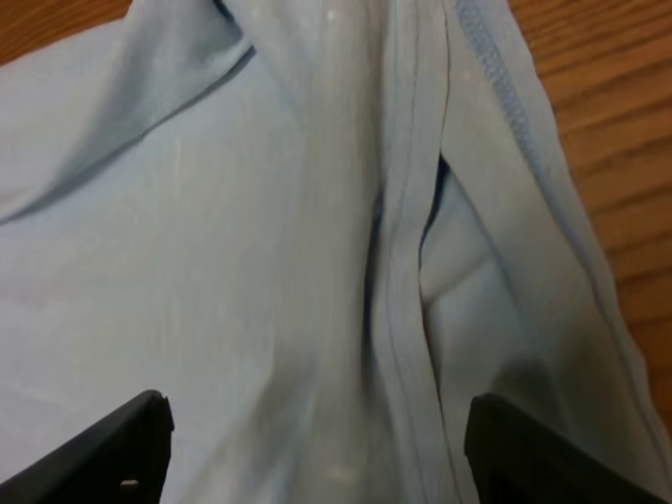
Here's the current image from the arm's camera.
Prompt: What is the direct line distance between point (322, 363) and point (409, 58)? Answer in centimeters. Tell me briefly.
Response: Measured in 3D, the distance from point (322, 363) to point (409, 58) is 9.9 centimeters.

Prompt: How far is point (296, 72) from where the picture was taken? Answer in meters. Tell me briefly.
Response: The estimated depth of point (296, 72) from the camera is 0.154 meters.

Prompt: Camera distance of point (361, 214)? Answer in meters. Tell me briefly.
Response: Point (361, 214) sits 0.141 meters from the camera.

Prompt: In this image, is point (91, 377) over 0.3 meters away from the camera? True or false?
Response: False

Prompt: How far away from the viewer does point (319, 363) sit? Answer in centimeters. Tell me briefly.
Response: The camera is separated from point (319, 363) by 14.0 centimeters.

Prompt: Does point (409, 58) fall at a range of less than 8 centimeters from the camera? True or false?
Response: False

